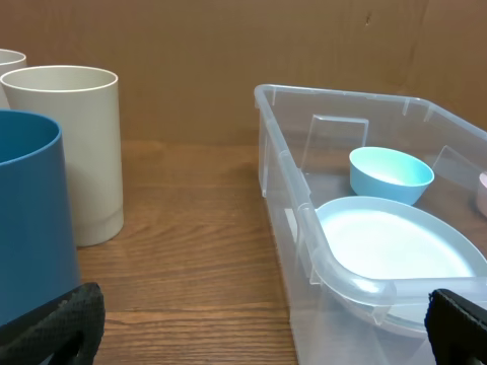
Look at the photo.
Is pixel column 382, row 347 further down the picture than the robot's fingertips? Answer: yes
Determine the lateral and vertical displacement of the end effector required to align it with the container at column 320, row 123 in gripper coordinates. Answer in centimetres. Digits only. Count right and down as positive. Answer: [7.9, 6.6]
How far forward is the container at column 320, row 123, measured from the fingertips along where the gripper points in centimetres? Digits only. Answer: 42.2
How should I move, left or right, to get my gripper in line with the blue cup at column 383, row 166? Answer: right
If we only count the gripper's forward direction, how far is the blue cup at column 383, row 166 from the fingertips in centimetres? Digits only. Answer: 39.0
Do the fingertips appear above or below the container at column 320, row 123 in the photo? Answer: below
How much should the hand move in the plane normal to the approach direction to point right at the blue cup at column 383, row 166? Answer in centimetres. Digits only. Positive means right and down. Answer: [17.4, 12.5]
